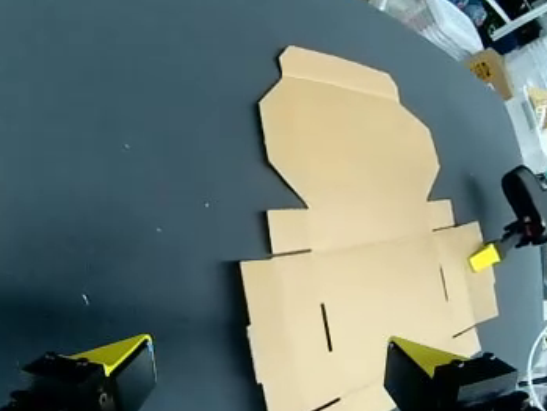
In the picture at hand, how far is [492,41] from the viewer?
2.683m

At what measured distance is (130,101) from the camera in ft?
0.790

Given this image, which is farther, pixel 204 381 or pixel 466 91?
pixel 466 91

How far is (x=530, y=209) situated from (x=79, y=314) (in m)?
0.508

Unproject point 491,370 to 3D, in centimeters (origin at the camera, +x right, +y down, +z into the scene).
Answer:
(5.2, 3.8, 5.8)

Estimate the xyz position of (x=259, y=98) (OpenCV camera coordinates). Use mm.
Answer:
(-13, -101, 301)

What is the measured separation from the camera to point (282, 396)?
23.3 centimetres

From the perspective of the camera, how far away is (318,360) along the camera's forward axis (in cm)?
26.1

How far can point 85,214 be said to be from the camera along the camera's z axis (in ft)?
0.675

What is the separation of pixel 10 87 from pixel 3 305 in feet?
0.554

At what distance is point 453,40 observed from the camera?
4.999ft

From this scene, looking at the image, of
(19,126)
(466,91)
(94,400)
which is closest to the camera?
(94,400)

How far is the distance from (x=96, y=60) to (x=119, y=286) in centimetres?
18.7

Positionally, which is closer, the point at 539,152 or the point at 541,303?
the point at 541,303

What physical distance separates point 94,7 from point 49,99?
11.2cm

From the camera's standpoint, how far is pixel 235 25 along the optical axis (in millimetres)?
312

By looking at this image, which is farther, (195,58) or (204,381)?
(195,58)

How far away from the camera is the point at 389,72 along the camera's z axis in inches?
16.64

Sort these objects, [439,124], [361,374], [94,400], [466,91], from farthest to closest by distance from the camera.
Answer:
[466,91]
[439,124]
[361,374]
[94,400]

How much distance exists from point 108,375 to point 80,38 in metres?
0.281

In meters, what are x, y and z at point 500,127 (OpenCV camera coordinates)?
(0.523, -0.187, 0.620)

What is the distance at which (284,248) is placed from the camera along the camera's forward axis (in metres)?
0.272

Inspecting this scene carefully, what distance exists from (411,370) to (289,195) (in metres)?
0.218
